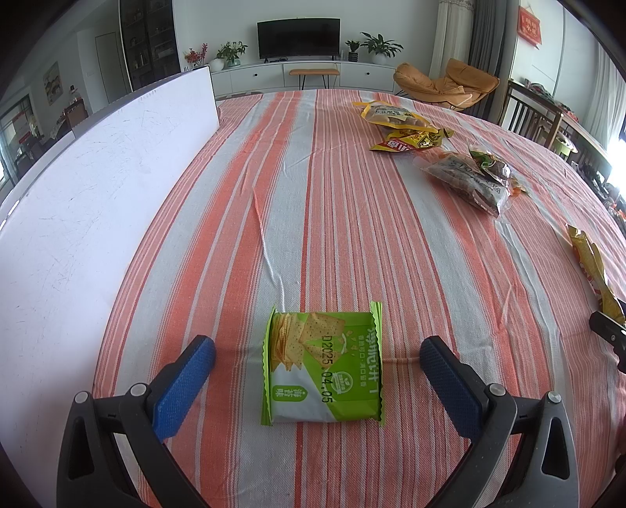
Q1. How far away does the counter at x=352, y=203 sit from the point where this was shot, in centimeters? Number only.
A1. 17.4

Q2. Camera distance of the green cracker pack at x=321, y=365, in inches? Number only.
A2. 3.6

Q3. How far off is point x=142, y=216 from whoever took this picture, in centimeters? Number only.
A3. 15.1

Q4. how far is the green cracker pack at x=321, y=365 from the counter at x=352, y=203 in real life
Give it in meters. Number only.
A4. 0.123

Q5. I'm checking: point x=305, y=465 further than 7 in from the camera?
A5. Nope.

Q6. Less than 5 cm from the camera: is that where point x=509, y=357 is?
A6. Nope.

